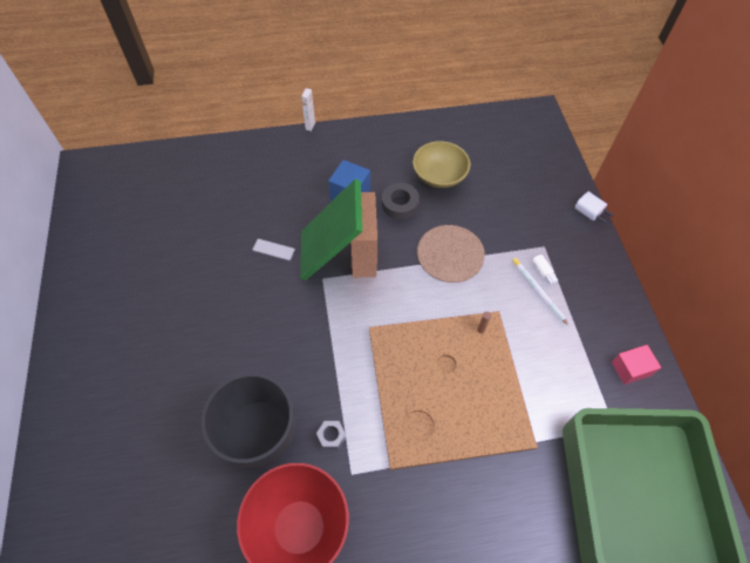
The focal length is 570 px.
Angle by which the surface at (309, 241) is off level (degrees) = 55 degrees
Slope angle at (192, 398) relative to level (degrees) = 0 degrees
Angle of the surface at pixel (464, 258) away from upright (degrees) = 90 degrees
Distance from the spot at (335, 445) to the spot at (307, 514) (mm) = 87 mm
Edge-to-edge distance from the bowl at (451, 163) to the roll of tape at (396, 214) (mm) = 19 mm
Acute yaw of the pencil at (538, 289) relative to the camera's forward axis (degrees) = 31 degrees
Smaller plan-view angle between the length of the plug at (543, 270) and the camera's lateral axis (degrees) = 67 degrees
